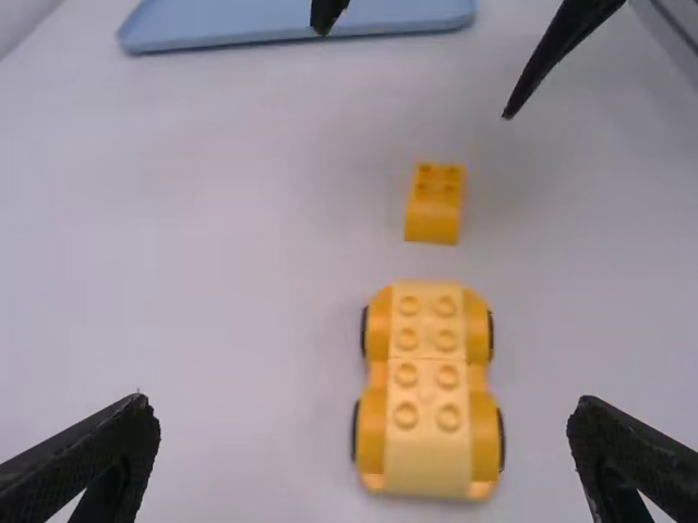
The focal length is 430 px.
- Let me check the distance from the spot at pixel (592, 459) to the small block at pixel (434, 207). Give it in cm.
- 17.6 centimeters
- How far are the spot at pixel (302, 259) and the spot at pixel (311, 192) from each other? Give it in cm.
- 5.9 centimeters
- Can you tell how far the small block at pixel (434, 207) is from the camera? Give it in cm.
- 24.6 centimeters
- Depth check: which is nearer the camera, the spot at pixel (153, 28) or the spot at pixel (202, 415)?
- The spot at pixel (202, 415)
- Tell me the distance from the viewpoint to the spot at pixel (302, 259). Give it in cm.
- 26.1 centimeters
- Does the spot at pixel (592, 459) lie farther from the camera than the spot at pixel (542, 116)?
- No
